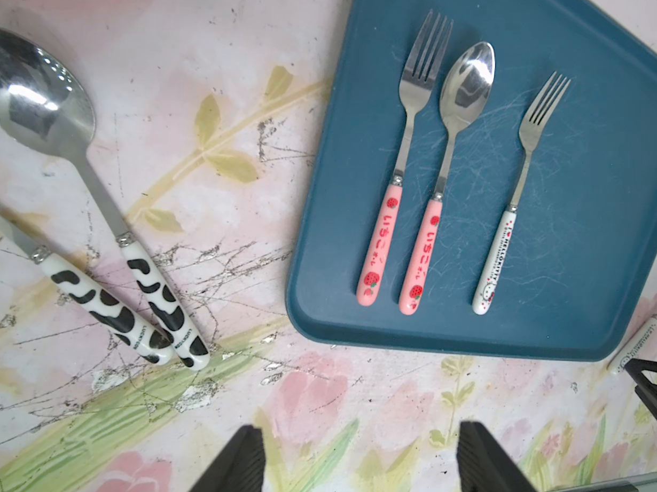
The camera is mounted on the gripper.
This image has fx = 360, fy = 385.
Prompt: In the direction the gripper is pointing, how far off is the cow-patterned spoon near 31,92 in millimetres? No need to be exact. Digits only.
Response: 103

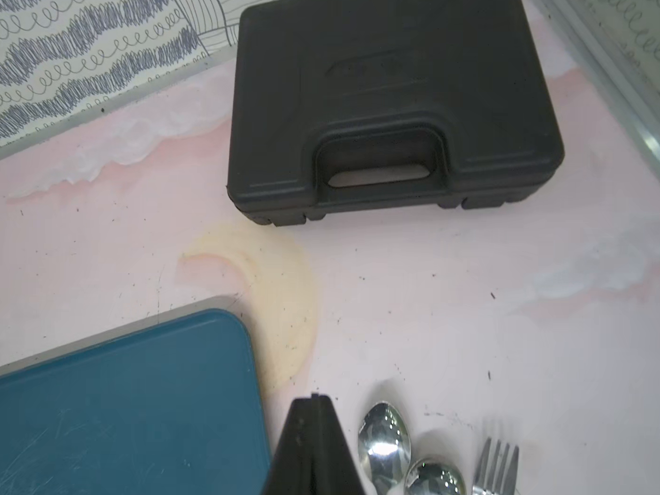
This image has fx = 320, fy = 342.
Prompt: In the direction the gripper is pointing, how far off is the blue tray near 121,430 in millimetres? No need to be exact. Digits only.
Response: 105

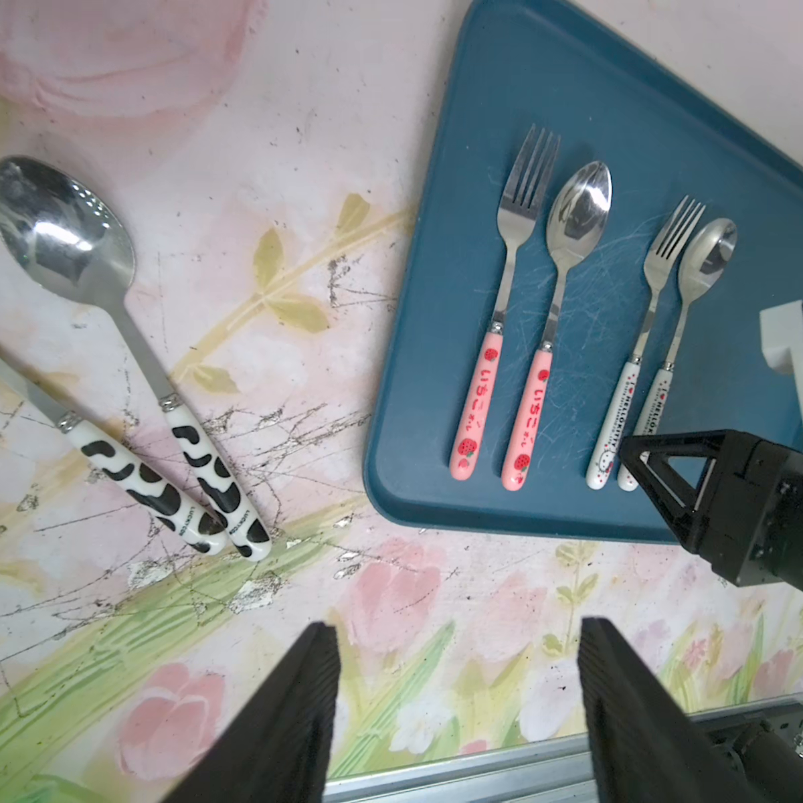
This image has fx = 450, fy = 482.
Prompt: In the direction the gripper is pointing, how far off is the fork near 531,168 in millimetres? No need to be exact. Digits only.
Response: 202

